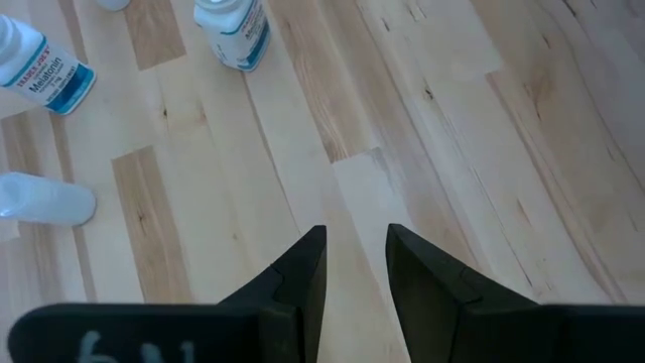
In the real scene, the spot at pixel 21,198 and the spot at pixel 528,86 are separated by 39.4 cm, point to point.
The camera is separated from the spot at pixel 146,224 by 26.6 cm.
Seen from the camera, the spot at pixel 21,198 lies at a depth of 21.4 cm.
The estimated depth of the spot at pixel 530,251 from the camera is 24.9 cm.
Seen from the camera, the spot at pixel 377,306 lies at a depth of 24.6 cm.
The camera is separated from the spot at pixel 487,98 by 27.8 cm.
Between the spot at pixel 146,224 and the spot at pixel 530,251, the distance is 30.7 cm.
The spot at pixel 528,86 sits 27.8 cm from the camera.
